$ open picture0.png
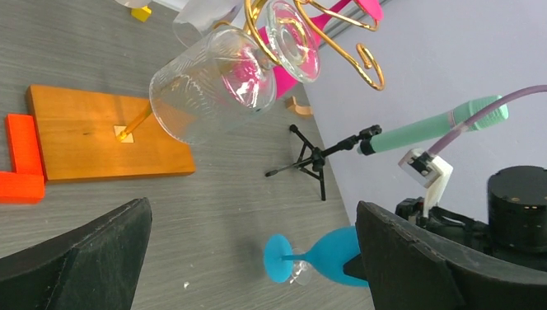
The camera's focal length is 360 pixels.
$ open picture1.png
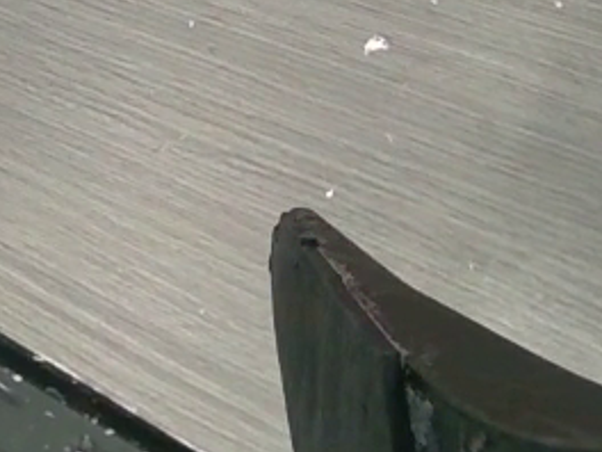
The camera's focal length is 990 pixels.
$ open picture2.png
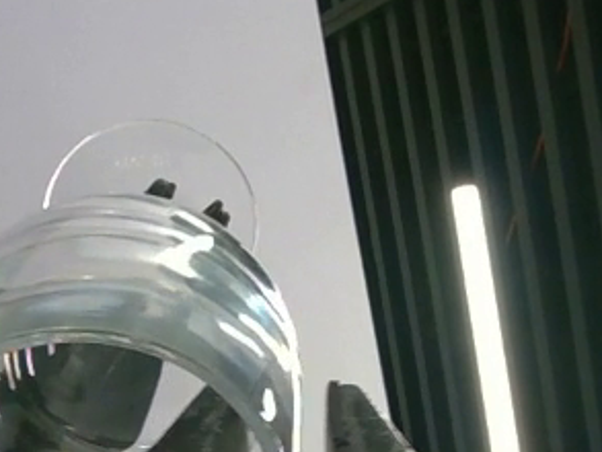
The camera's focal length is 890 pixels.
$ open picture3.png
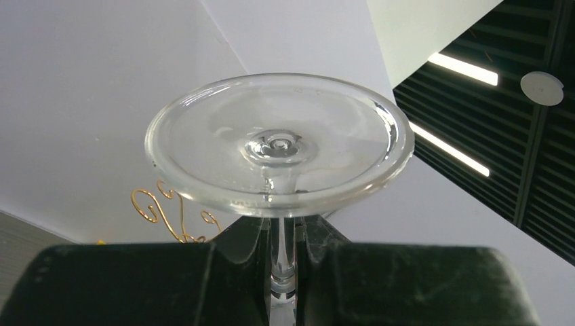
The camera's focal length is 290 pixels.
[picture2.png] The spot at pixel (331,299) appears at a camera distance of 1.028 m.
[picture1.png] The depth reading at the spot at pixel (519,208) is 0.387 m.
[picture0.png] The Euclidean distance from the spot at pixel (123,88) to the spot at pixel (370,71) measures 0.609 m.
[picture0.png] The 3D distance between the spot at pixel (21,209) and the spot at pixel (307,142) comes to 0.570 m.
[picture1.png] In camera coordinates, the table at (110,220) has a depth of 0.446 m.
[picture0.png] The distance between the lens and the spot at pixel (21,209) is 0.361 m.
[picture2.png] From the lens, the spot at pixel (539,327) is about 2.429 m away.
